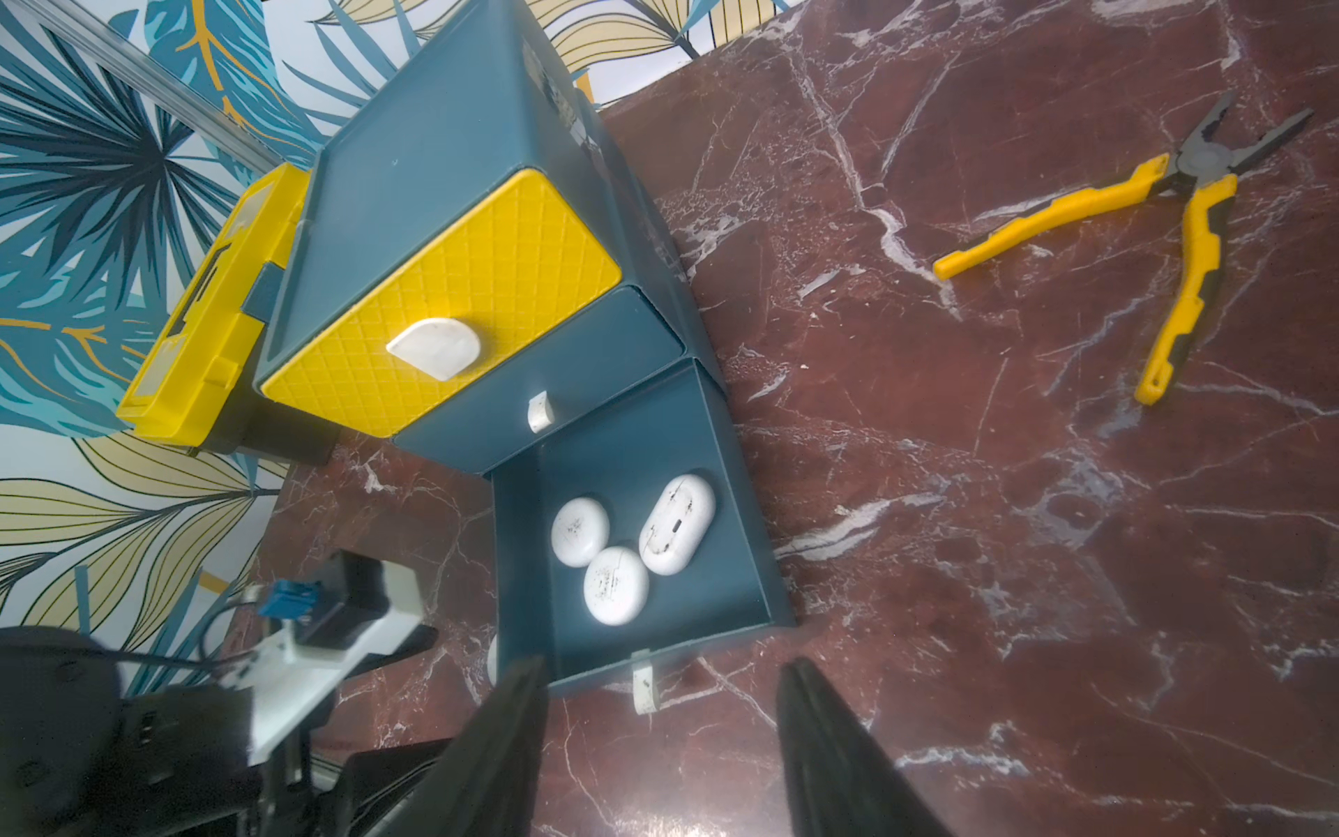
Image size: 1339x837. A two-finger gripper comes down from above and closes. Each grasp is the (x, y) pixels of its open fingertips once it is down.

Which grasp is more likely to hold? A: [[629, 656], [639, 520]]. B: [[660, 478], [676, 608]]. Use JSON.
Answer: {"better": "B", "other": "blocked"}

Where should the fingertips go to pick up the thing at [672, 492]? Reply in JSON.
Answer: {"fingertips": [[623, 635], [623, 504]]}

